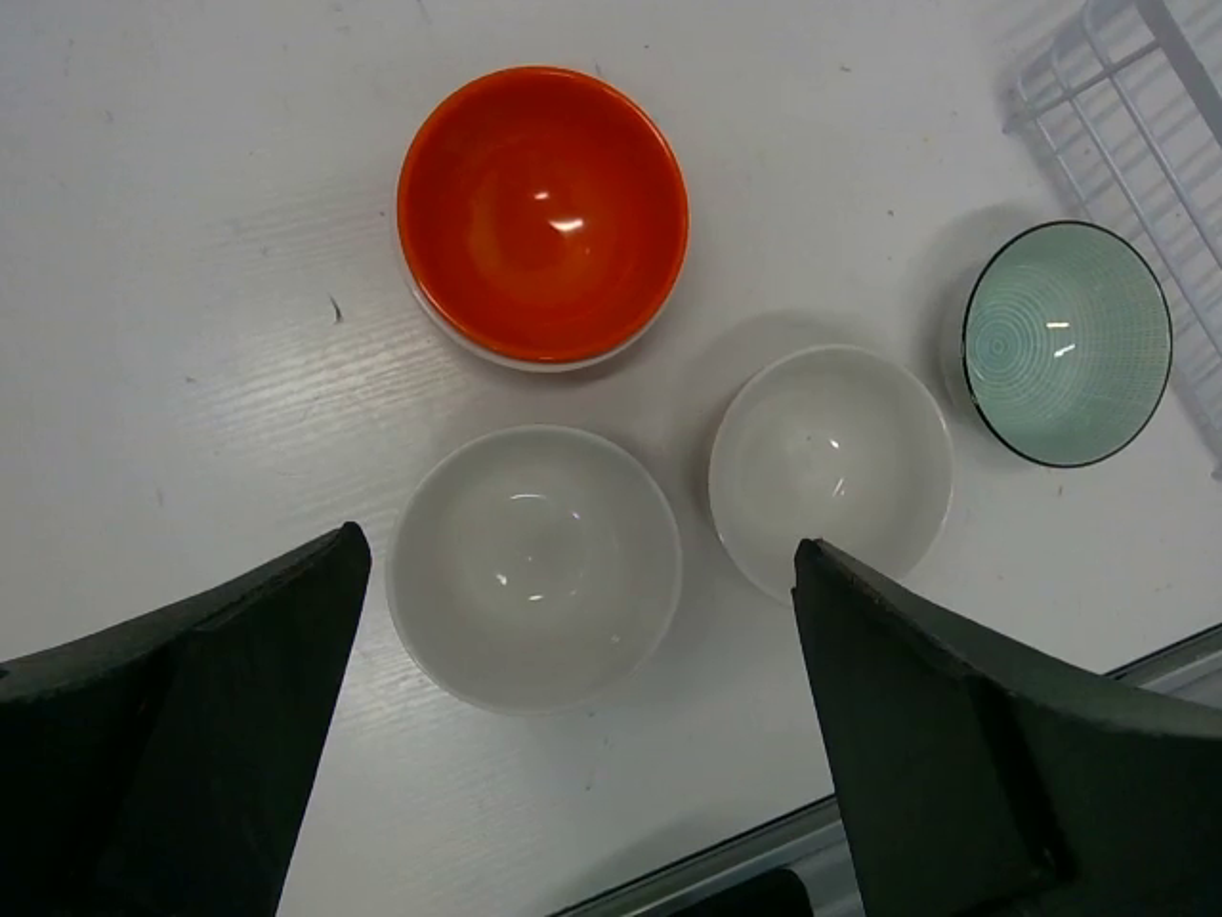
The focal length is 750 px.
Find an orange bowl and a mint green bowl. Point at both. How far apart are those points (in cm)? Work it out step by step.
Orange bowl: at (541, 214), depth ≈ 31.4 cm
Mint green bowl: at (1066, 344), depth ≈ 38.8 cm
Difference in the image plane ≈ 27.2 cm
Depth difference = 38.8 − 31.4 = 7.4 cm
Distance = √(difference in the image plane² + depth difference²) = √(27.2² + 7.4²) = 28.2 cm
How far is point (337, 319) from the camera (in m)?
0.334
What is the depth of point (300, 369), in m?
0.332
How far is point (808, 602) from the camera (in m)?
0.140
